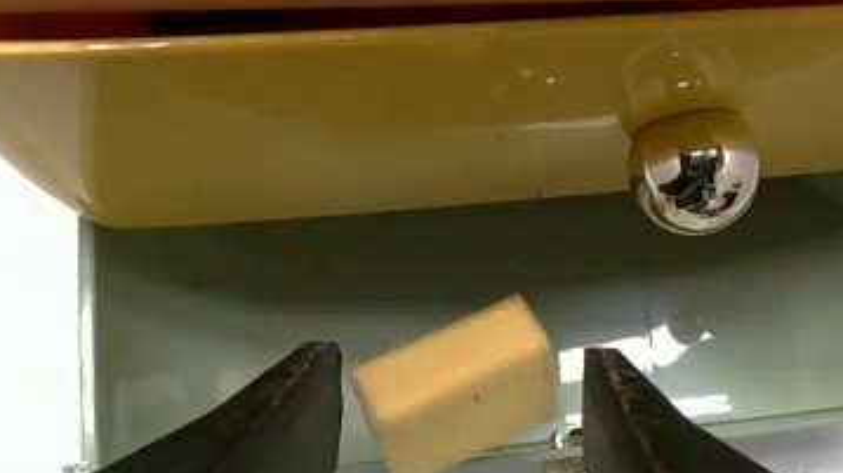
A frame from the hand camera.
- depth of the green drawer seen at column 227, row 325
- 0.184m
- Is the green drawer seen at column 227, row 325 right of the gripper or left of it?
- left
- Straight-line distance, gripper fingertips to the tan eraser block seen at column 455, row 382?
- 0.005m
